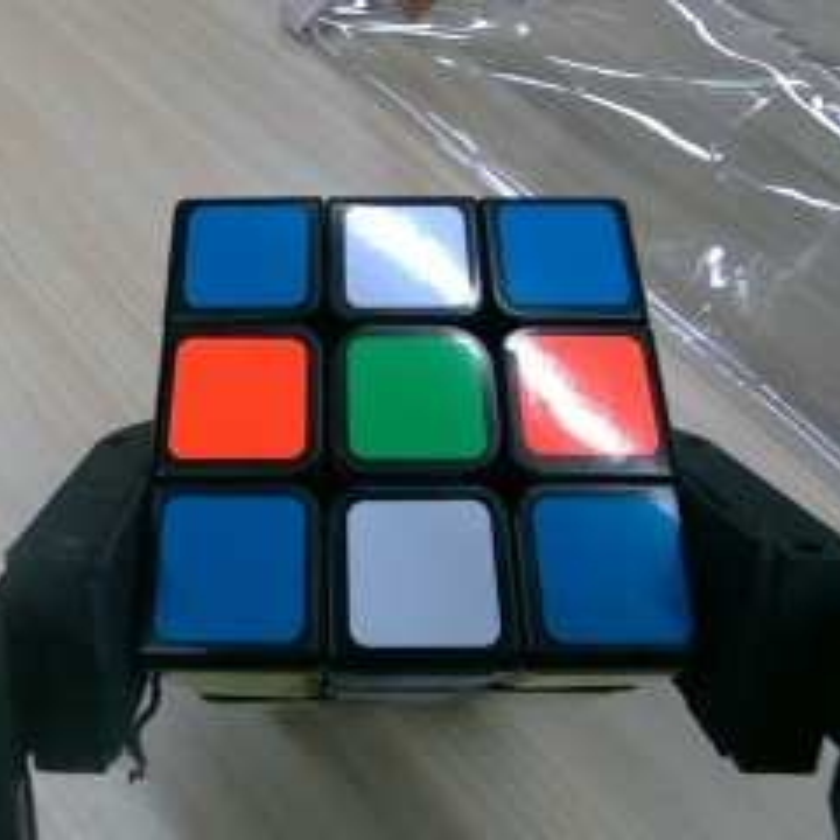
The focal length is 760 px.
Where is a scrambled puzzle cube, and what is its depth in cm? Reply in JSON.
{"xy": [414, 449], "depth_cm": 7.1}
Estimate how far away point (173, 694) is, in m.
0.136
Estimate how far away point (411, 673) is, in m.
0.064
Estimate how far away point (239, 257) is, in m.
0.079
